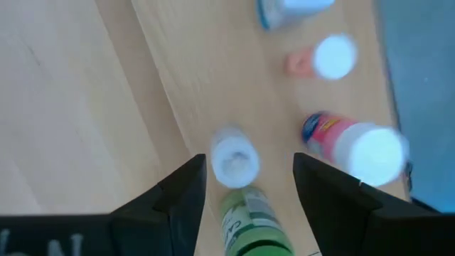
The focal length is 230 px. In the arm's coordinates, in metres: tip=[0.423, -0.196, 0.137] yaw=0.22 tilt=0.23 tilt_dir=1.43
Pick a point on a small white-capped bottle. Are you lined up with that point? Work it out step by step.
Small white-capped bottle: at (234, 160)
Where the gripper would land: (236, 146)
Gap right in the picture ≈ -0.001 m
Gap up in the picture ≈ -0.010 m
Picture right, in the arm's axes = (cos(yaw), sin(yaw)) = (cos(0.22), sin(0.22)) = (0.976, 0.218)
Picture up, in the arm's axes = (-sin(yaw), cos(yaw)) = (-0.218, 0.976)
Move = gap right × picture right + gap up × picture up = -0.001 × (0.976, 0.218) + (-0.010) × (-0.218, 0.976) = (0.001, -0.010) m
New position = tip + move = (0.423, -0.196) + (0.001, -0.010) = (0.424, -0.206) m
Length of the move = √(0.001² + (-0.010)²) = 0.010 m
Lined up (within 0.02 m)? 0.010 < 0.02, so yes
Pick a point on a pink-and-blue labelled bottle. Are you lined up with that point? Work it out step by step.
Pink-and-blue labelled bottle: at (356, 145)
Where the gripper would land: (236, 146)
Gap right in the picture ≈ 0.072 m
Gap up in the picture ≈ 0.002 m
Picture right, in the arm's axes = (cos(yaw), sin(yaw)) = (cos(0.22), sin(0.22)) = (0.976, 0.218)
Picture up, in the arm's axes = (-sin(yaw), cos(yaw)) = (-0.218, 0.976)
Move = gap right × picture right + gap up × picture up = 0.072 × (0.976, 0.218) + 0.002 × (-0.218, 0.976) = (0.070, 0.018) m
New position = tip + move = (0.423, -0.196) + (0.070, 0.018) = (0.493, -0.178) m
Length of the move = √(0.070² + 0.018²) = 0.072 m
Lined up (within 0.02 m)? 0.072 ≥ 0.02, so no
